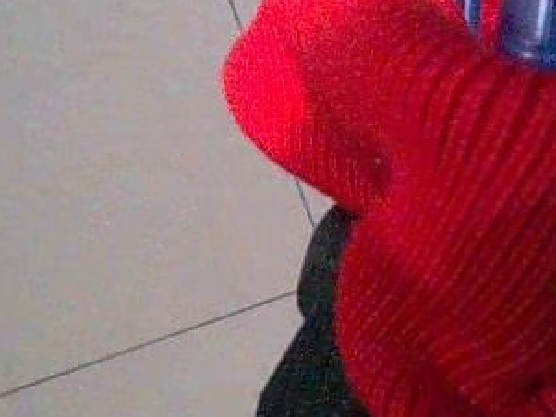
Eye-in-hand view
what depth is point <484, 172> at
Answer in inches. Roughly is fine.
About 2 inches.

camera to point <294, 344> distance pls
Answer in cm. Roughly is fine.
Point <294, 344> sits about 7 centimetres away.

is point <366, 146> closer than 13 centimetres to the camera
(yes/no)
yes

